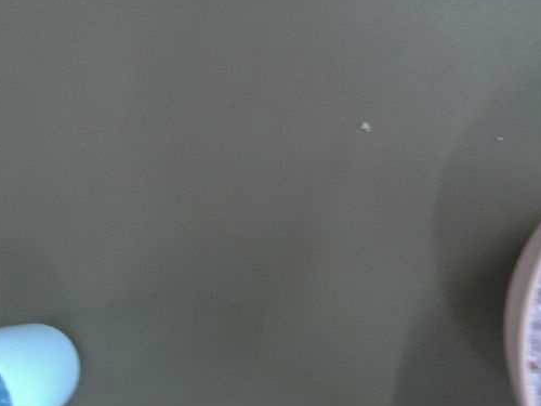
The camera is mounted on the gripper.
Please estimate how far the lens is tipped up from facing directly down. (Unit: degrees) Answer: roughly 6°
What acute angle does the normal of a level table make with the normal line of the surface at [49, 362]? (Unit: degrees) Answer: roughly 82°
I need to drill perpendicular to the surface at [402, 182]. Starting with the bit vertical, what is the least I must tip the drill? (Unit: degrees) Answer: roughly 0°
